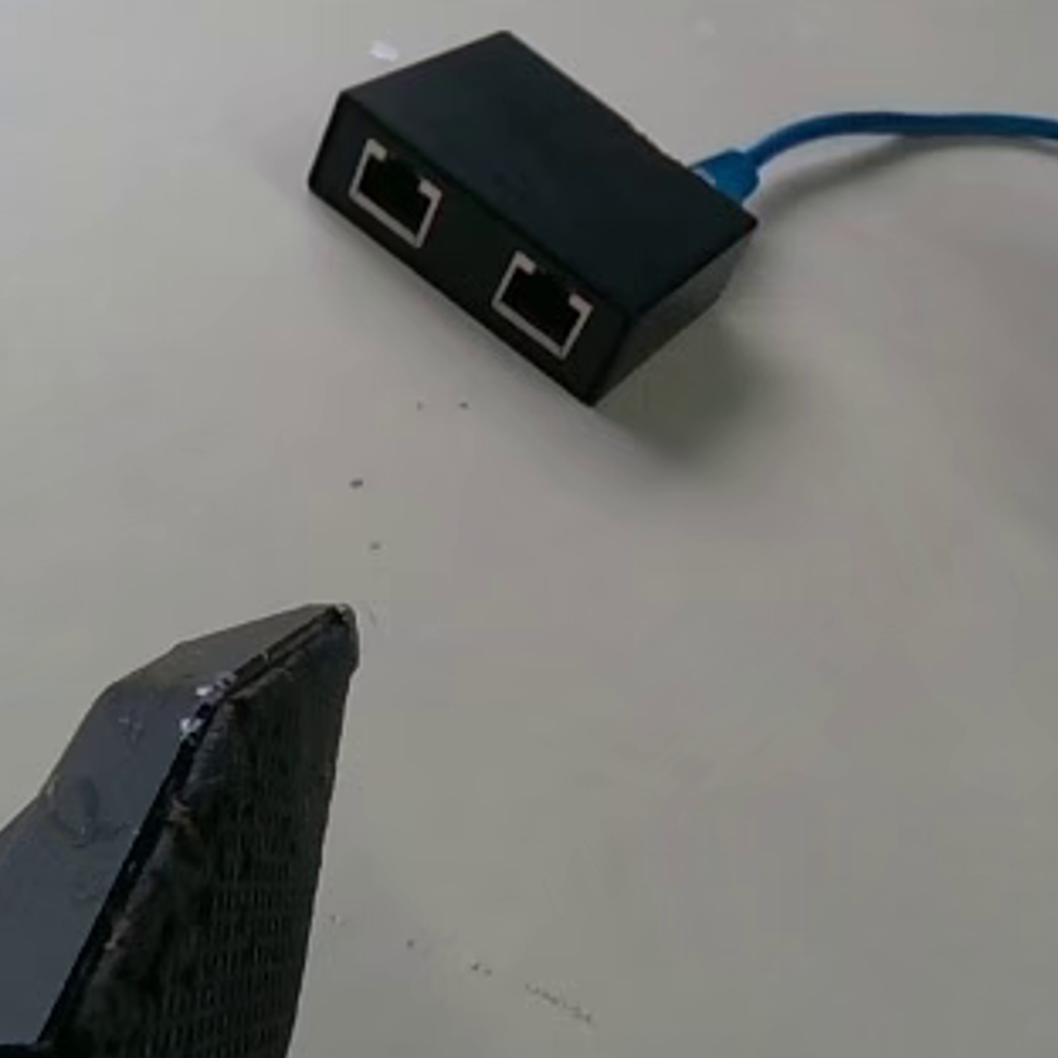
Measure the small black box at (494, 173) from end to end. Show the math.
Physical span ≈ 6.1 cm
Edge pixels: (376, 81), (686, 323)
Span in the image = sqrt((686 - 376)^2 + (323 - 81)^2) = 393 px
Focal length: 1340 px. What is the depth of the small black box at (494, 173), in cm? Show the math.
Depth = focal length * physical span / span in the image = 1340 * 6.1 / 393 = 20.8 cm
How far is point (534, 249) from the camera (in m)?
0.200
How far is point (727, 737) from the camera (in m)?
0.177
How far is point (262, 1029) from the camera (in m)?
0.079
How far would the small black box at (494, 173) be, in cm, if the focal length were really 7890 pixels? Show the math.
Depth = focal length * physical span / span in the image = 7890 * 6.1 / 393 = 122.5 cm
